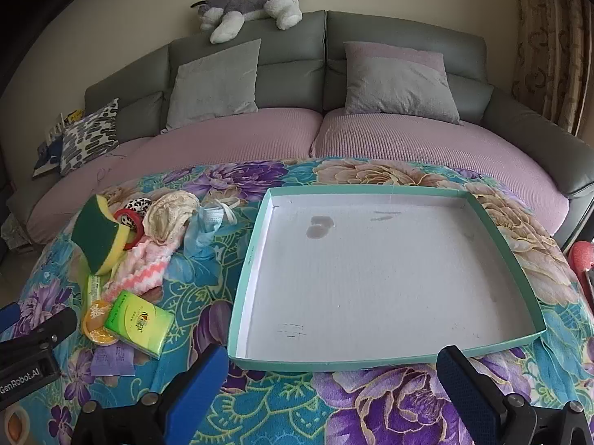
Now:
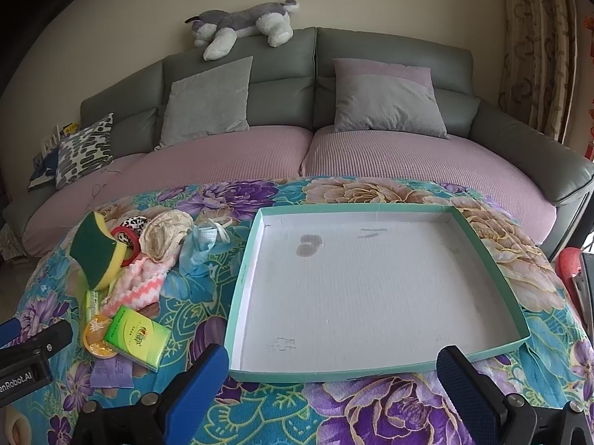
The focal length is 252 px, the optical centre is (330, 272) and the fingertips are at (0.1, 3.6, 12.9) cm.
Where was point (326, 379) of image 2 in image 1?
[337, 368]
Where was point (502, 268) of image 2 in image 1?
[518, 258]
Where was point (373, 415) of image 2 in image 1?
[385, 408]
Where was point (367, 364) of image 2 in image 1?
[380, 353]
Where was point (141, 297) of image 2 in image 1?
[143, 281]
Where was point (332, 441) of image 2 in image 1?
[341, 434]
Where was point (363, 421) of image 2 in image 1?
[374, 414]
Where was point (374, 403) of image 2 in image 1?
[386, 395]
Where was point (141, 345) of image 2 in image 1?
[143, 331]
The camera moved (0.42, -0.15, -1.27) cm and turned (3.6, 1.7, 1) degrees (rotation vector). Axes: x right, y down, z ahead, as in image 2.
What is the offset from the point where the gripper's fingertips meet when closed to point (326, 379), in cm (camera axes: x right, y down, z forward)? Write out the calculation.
Match in image 1: (337, 368)
Lens distortion: small
Without the rotation = (337, 368) rotated by (-3.6, -1.7, -1) degrees = (331, 386)
Shift in y = 386 − 379 = 7 px, too small to triangulate
Estimated depth ≈ 18.7 cm
Right of the camera ≈ -0.3 cm
Down from the camera ≈ 8.5 cm
Offset = (right, down, depth) − fingertips = (-0.3, 8.5, 18.7) − (0.1, 3.6, 12.9) = (-0.4, 4.9, 5.8) cm
Between the fingers? no
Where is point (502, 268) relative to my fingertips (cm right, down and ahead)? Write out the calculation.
Match in image 1: (518, 258)
Lens distortion: too large to triangulate
Estimated depth ≈ 27.2 cm
Right of the camera ≈ 22.4 cm
Down from the camera ≈ -0.5 cm
Offset = (right, down, depth) − fingertips = (22.4, -0.5, 27.2) − (0.1, 3.6, 12.9) = (22.3, -4.1, 14.3) cm
Between the fingers? no
